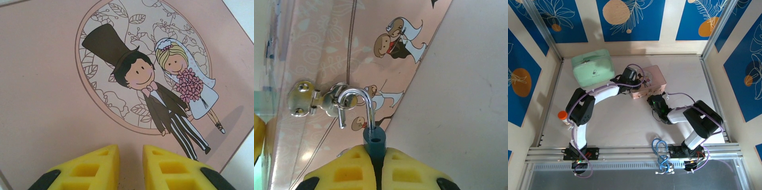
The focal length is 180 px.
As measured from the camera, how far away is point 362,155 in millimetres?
84

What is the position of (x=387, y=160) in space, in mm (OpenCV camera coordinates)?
(3, 29, 80)

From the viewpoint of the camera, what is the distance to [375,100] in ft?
0.412

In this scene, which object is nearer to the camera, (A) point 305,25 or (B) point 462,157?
(A) point 305,25

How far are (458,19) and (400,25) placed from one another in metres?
0.036

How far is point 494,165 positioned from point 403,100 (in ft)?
0.233

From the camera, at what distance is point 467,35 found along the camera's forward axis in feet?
0.334

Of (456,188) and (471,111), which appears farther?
(471,111)

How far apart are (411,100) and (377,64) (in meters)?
0.043

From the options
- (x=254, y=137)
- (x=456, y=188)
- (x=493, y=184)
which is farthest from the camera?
(x=254, y=137)

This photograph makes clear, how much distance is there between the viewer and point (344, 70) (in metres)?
0.094

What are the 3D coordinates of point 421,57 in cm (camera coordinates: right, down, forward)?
(2.8, -2.6, 12.5)

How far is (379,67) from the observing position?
10.9 centimetres

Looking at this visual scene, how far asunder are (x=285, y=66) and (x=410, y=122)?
9.1 centimetres

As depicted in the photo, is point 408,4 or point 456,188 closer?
point 456,188

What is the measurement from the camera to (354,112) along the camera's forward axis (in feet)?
0.388

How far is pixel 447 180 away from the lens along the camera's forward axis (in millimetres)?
66

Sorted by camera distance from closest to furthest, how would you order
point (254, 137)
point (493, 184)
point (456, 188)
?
point (456, 188), point (493, 184), point (254, 137)

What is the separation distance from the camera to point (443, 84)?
4.43 inches

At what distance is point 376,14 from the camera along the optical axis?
0.087 m

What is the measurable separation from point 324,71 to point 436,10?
75 mm

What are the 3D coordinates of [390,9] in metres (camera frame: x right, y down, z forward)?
(0.005, -0.043, 0.090)

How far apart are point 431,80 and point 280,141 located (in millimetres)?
98
